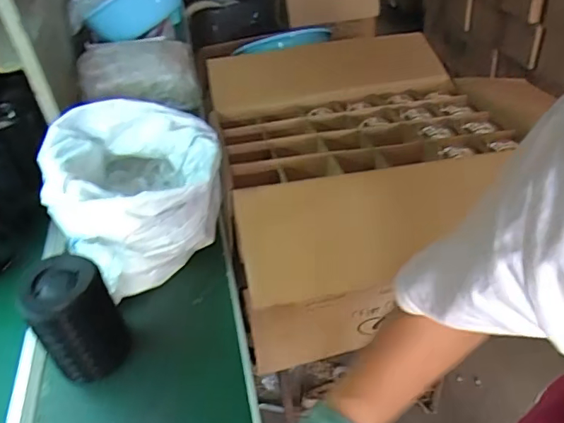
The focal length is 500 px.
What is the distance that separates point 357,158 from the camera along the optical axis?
41.69 inches

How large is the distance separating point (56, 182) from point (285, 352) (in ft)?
1.924

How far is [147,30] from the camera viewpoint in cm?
171.1

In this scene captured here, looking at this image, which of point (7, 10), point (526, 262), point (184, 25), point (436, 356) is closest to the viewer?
point (526, 262)

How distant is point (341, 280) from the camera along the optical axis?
1009 millimetres

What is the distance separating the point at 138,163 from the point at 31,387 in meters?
0.532

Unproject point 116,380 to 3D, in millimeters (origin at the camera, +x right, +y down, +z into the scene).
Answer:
(-267, 273, 802)

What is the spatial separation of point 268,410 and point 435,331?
128.0cm

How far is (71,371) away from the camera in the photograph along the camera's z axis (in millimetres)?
780

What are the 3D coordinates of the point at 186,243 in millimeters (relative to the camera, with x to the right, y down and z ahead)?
(-172, 58, 891)

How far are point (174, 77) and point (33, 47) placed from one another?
42.6 centimetres

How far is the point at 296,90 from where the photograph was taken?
1.594 metres

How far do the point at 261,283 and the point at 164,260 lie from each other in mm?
211

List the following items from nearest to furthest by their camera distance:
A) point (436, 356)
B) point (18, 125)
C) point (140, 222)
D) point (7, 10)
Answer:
point (436, 356) → point (140, 222) → point (7, 10) → point (18, 125)

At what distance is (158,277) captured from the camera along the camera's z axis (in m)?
0.928

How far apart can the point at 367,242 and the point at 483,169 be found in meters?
0.271

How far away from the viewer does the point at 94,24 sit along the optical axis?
5.087ft

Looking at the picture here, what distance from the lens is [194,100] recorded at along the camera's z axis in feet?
4.908

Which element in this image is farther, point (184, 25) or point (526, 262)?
point (184, 25)

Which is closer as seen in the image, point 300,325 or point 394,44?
point 300,325

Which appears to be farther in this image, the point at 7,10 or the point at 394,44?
the point at 394,44

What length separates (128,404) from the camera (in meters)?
0.780

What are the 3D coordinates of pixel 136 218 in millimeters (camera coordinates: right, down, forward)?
(-244, 12, 830)
